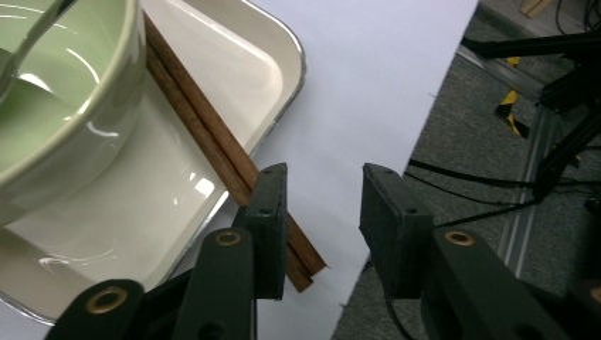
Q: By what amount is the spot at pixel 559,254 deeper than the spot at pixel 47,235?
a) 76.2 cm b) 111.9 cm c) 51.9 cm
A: a
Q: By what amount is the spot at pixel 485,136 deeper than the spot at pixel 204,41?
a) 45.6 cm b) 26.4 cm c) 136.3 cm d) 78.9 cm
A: d
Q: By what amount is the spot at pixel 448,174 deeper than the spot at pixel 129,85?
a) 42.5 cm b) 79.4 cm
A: b
